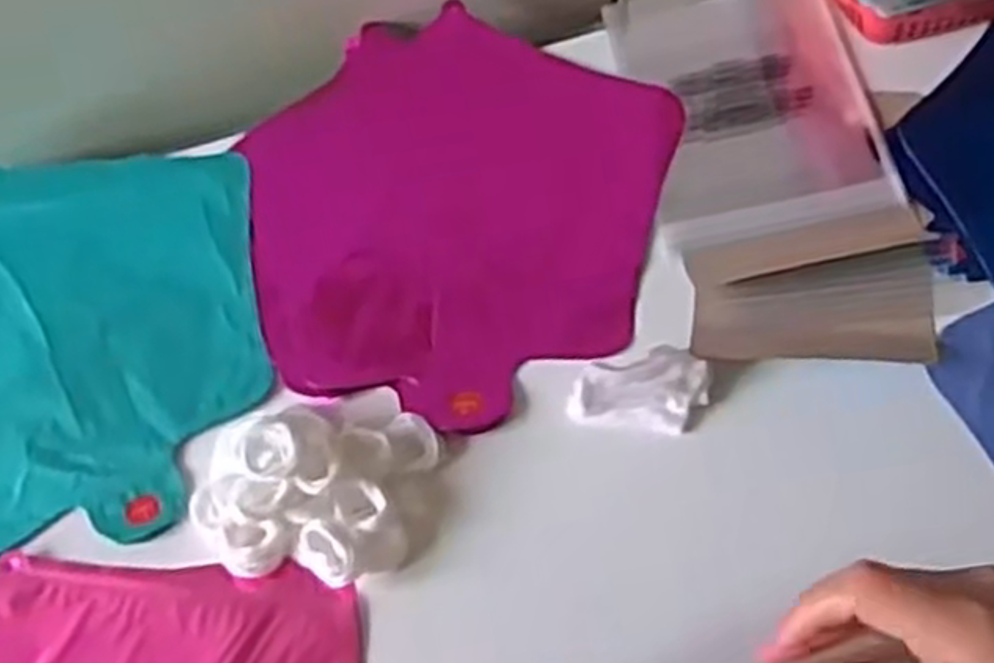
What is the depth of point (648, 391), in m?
0.51
